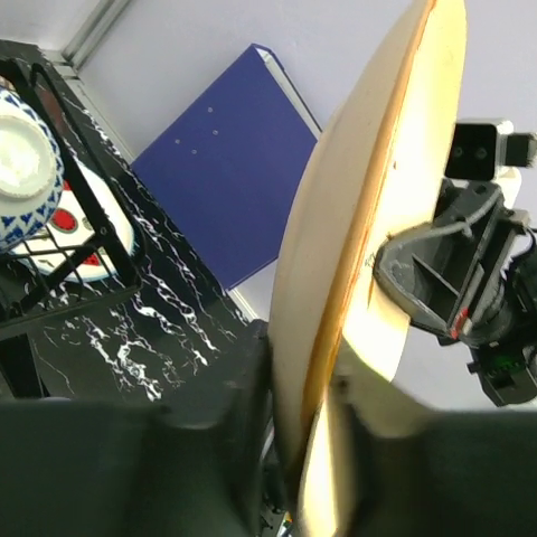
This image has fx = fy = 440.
the blue-and-white bowl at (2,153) offset from fingertips along pointing direction - 5.0 in
the blue-and-white bowl horizontal side vs hand - left
